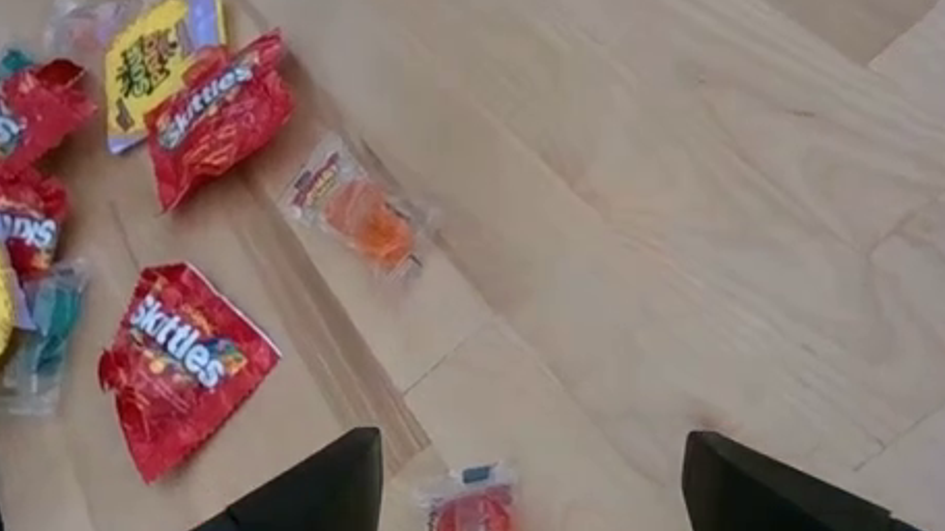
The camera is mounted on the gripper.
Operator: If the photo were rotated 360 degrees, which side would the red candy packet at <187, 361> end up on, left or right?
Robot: left
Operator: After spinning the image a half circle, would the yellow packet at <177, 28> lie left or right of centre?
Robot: right
